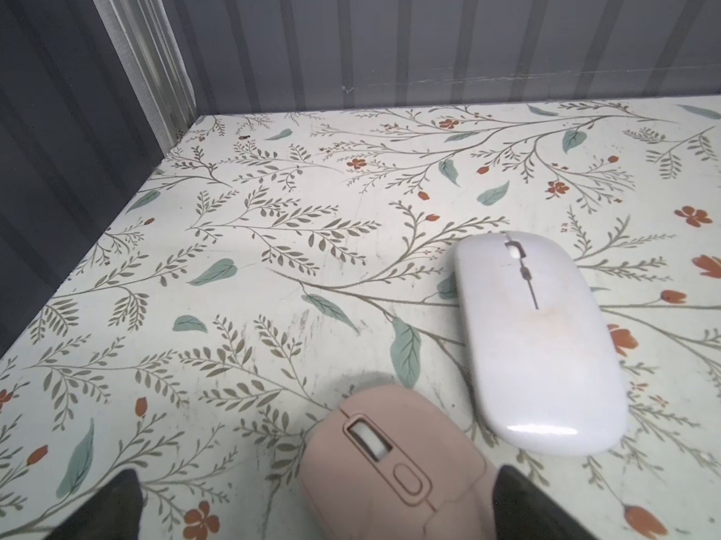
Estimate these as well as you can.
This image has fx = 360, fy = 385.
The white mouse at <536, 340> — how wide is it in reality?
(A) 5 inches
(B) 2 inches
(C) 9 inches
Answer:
B
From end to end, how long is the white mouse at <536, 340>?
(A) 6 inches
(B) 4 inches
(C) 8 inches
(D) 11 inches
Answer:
B
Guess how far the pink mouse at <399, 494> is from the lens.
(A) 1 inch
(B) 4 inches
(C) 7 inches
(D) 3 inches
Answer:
B
